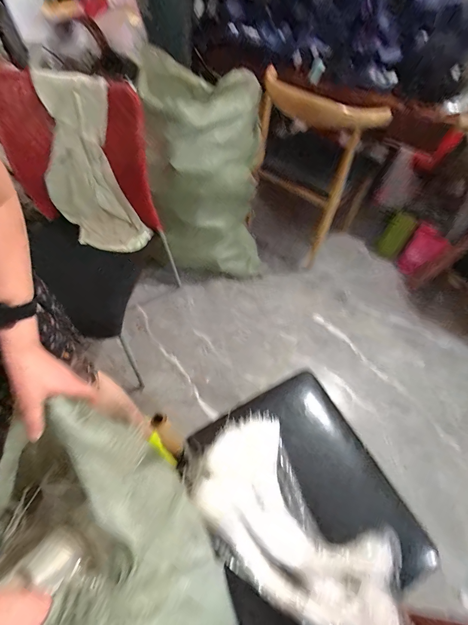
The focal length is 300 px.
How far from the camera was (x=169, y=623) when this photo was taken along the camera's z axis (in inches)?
17.69

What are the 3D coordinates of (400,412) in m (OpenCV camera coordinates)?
(0.684, 0.408, 1.240)

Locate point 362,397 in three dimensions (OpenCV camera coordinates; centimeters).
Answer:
(54.2, 36.1, 127.9)

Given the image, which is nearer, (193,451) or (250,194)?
(193,451)

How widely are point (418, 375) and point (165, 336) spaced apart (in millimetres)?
1156

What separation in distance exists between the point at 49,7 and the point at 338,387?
285.3 centimetres

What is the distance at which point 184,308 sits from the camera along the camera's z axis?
4.934ft

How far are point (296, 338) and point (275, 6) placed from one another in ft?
5.359

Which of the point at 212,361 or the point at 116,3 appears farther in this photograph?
the point at 116,3

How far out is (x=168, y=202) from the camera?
1171 millimetres

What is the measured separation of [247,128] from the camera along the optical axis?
114.2 cm

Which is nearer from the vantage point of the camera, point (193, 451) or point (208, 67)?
point (193, 451)

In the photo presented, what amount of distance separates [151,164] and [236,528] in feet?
3.744

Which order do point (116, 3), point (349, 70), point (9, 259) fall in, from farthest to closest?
1. point (116, 3)
2. point (349, 70)
3. point (9, 259)

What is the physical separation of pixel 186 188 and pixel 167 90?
0.317m

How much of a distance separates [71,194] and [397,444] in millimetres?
1515

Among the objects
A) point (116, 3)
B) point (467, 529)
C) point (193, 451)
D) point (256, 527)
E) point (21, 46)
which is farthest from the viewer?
point (116, 3)

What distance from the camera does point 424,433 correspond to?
119.8cm

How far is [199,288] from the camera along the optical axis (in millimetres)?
1570

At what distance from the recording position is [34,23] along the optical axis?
1950mm

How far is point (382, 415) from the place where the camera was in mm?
1237

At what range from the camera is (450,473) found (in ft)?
3.712

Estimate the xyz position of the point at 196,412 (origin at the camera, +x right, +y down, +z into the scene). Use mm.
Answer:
(-152, 406, 1225)
